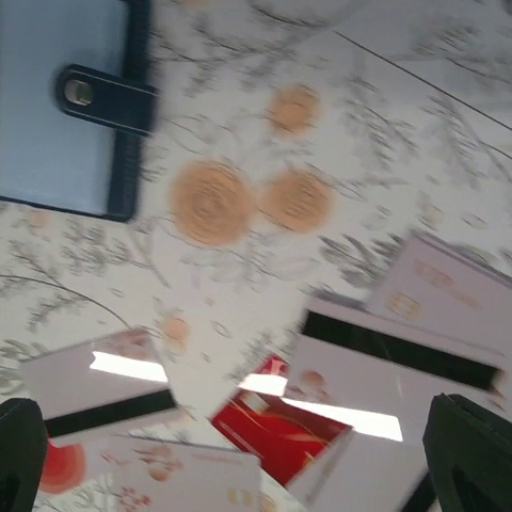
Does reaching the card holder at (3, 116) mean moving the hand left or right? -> Confirmed: left.
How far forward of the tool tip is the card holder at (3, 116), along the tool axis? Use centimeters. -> 15.5cm forward.
